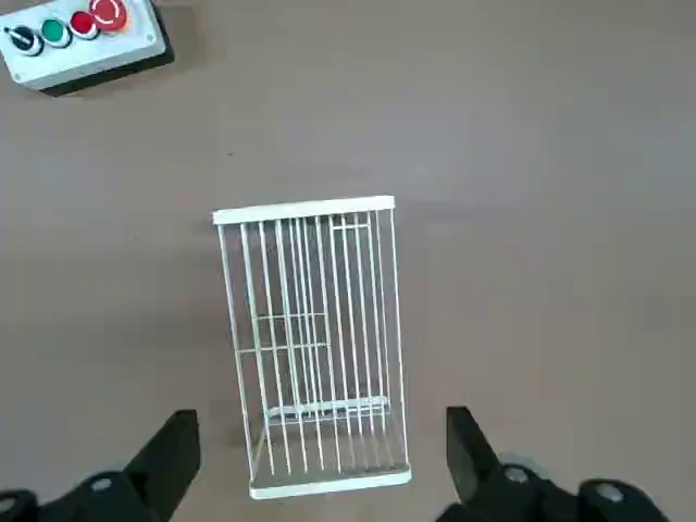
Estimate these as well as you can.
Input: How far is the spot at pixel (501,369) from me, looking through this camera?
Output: 631 mm.
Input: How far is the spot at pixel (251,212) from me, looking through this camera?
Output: 400 mm.
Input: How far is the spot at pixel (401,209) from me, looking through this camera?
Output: 589 mm.
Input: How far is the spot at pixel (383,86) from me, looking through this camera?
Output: 564 mm.
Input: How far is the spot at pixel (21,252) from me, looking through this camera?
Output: 569 mm.
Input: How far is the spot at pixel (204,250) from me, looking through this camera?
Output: 583 mm.
